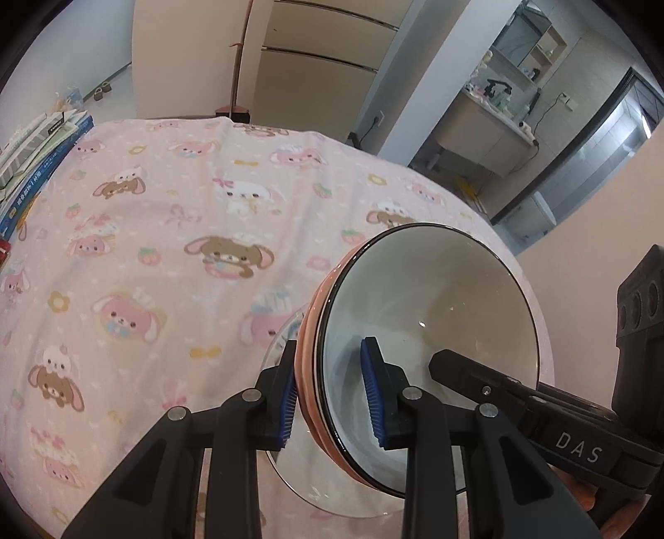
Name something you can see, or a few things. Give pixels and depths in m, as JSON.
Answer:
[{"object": "tablecloth", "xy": [187, 249], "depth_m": 0.240}, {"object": "white black-rimmed bowl", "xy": [432, 299], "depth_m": 0.137}]

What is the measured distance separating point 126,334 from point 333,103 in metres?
1.233

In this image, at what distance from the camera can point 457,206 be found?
451 millimetres

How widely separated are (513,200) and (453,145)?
0.847m

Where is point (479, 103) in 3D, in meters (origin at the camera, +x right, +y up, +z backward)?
(0.831, 0.991, -0.998)

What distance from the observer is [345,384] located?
113mm

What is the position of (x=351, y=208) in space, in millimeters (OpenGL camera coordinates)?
(27, 98, -340)

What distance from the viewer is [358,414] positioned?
110 millimetres

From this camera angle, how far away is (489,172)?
1.859m

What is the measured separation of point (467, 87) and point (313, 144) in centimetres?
136.2

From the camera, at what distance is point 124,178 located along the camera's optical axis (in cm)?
24.8

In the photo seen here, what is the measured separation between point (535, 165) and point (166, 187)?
2.233 metres

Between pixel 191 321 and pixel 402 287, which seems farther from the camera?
pixel 191 321

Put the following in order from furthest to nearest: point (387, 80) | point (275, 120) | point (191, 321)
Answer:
point (387, 80)
point (275, 120)
point (191, 321)

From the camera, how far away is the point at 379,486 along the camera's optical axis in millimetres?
69

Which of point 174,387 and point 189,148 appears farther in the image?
point 189,148

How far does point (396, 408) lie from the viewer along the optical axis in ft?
0.241

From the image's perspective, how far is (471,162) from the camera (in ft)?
6.370
